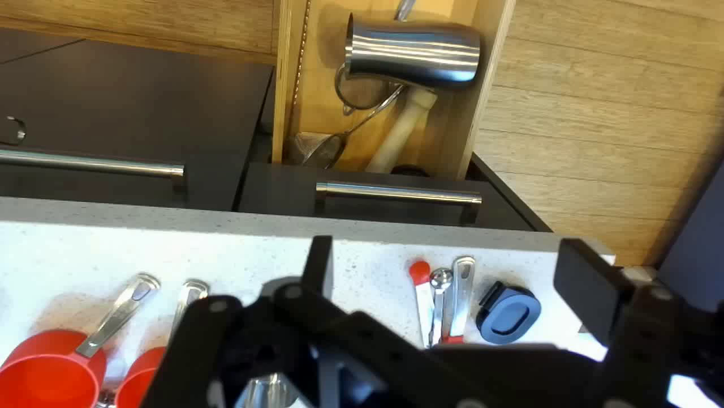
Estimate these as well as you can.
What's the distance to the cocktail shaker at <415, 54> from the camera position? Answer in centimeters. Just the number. 51.0
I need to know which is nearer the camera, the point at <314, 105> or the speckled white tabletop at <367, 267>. speckled white tabletop at <367, 267>
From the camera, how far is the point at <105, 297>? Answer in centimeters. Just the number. 33.2
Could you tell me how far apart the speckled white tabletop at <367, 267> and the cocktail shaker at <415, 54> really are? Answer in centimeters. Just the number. 29.0
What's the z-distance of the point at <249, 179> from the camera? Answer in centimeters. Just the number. 44.4
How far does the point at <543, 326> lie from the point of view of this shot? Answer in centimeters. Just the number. 42.6
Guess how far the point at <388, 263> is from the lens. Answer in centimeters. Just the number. 36.0
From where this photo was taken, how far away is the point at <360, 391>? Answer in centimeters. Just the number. 8.6
